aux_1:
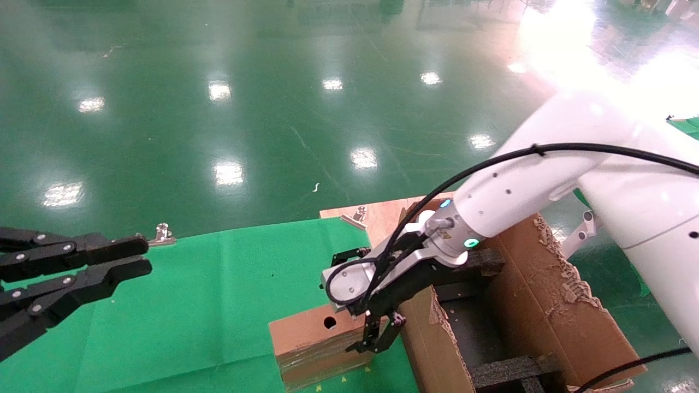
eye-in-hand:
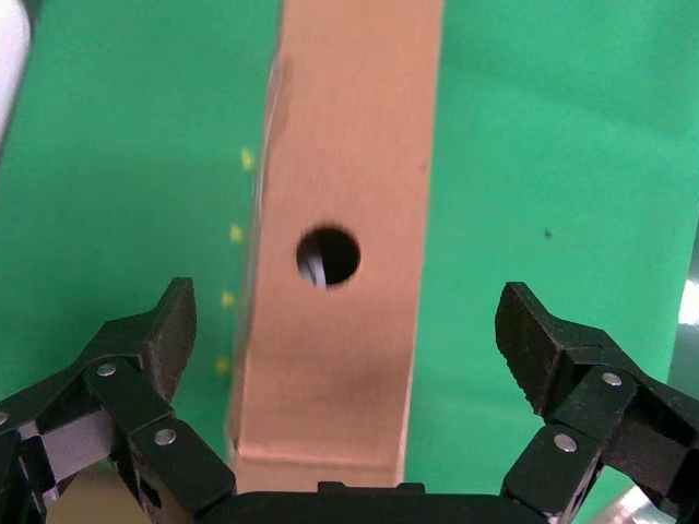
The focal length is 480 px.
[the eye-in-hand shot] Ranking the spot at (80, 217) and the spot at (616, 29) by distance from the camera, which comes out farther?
spot at (616, 29)

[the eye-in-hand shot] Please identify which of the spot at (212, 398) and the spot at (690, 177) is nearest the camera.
spot at (212, 398)

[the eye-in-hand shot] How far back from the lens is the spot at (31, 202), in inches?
14

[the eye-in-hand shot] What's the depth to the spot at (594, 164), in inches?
17

